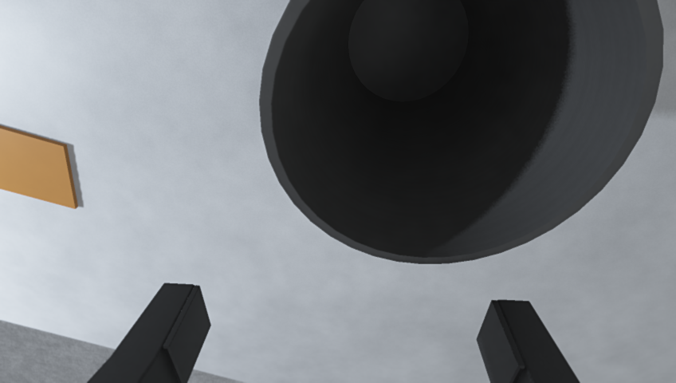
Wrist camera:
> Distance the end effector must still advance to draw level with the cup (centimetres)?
8.2cm
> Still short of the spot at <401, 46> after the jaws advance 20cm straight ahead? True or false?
False
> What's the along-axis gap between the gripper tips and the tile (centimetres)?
12.3cm
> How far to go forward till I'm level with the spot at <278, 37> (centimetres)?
0.9cm
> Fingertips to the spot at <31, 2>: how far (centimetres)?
21.9cm
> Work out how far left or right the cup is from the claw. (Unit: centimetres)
Right by 4.8cm
